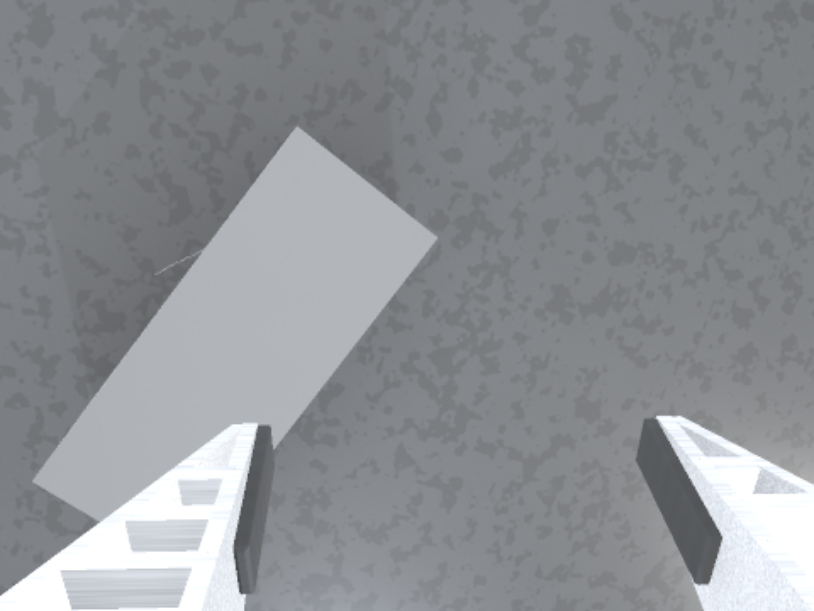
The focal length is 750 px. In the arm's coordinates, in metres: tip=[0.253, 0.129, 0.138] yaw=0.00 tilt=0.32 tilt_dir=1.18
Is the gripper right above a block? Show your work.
Block: at (245, 326)
Spot straight below the gripper: (365, 297)
Error right in the image ≈ -0.027 m
Error up in the image ≈ 0.005 m, after correcting for the viewing angle (in raw pixels, the point is below the landing spot)
Image right, in the arm's axes = (cos(yaw), sin(yaw)) = (cos(0.00), sin(0.00)) = (1.000, 0.000)
Image up, in the arm's axes = (-sin(yaw), cos(yaw)) = (0.000, 1.000)
Move = error right × image right + error up × image up = -0.027 × (1.000, 0.000) + 0.005 × (0.000, 1.000) = (-0.027, 0.005) m
New position = tip + move = (0.253, 0.129) + (-0.027, 0.005) = (0.226, 0.134) m
Distance to move = √((-0.027)² + 0.005²) = 0.027 m
Lined up (within 0.02 m)? 0.027 ≥ 0.02, so no
